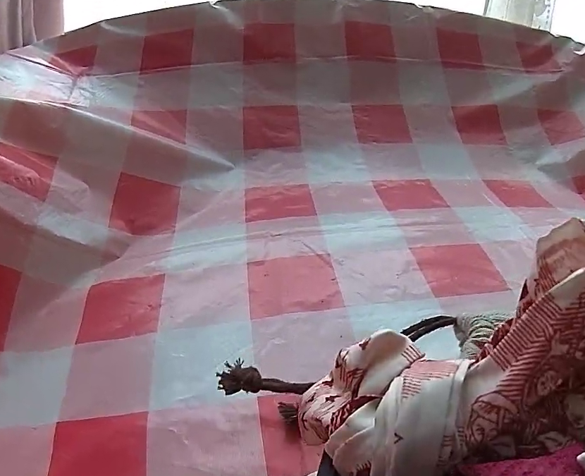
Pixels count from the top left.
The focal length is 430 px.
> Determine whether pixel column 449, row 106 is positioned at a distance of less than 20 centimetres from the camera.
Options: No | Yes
No
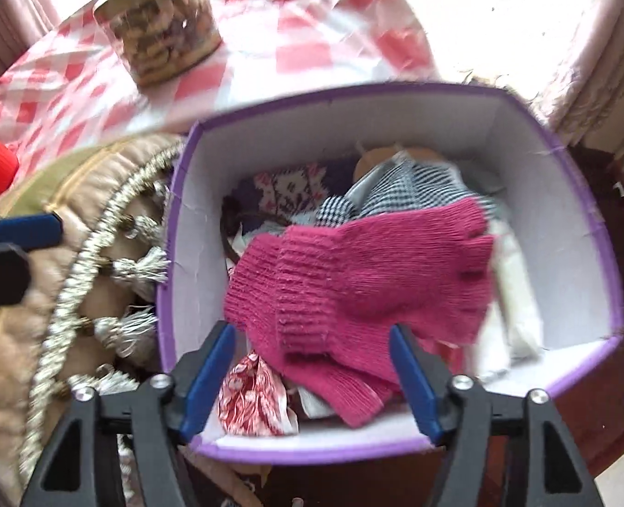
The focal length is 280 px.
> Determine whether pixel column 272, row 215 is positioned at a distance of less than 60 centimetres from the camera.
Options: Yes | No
Yes
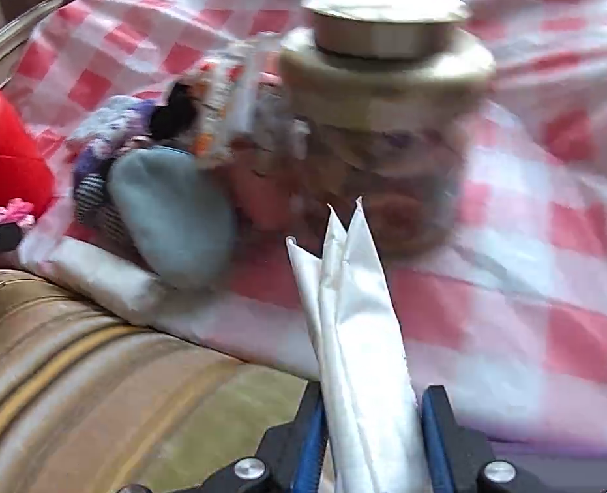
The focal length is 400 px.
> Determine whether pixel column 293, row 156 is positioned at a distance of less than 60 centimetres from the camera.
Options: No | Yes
Yes
